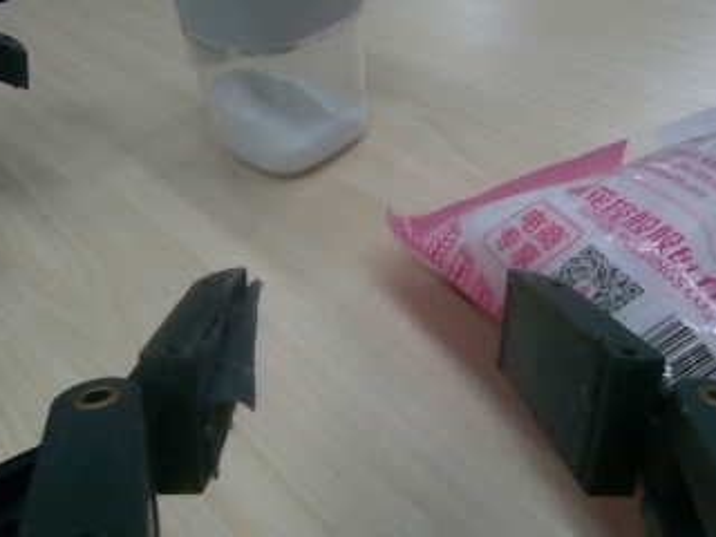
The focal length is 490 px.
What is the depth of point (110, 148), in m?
0.284
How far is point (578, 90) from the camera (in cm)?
28.1
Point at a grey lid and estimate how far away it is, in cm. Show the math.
Pixel: (247, 25)
Opposite edges: (184, 25), (332, 25)
Size in the image = 332 - 184 = 148 px
Real size ≈ 6.3 cm
Depth = focal length * real size / size in the image = 490 * 6.3 / 148 = 20.9 cm
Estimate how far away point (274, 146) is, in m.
0.238
